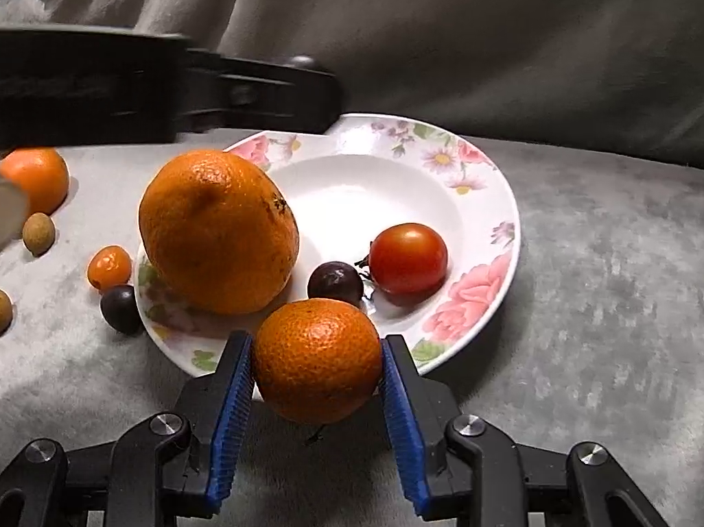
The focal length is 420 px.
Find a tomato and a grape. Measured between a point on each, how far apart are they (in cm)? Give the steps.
Tomato: at (408, 258), depth ≈ 16.5 cm
Grape: at (336, 282), depth ≈ 17.4 cm
Gap across the image ≈ 3.0 cm
Depth gap = 17.4 - 16.5 = 0.9 cm
Distance = √(gap across the image² + depth gap²) = √(3.0² + 0.9²) = 3.1 cm
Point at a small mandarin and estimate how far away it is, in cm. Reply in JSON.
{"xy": [317, 359], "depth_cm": 10.0}
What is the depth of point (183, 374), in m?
0.176
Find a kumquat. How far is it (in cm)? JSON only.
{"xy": [110, 266], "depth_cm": 21.6}
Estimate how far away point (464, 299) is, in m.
0.150
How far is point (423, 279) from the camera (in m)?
0.164
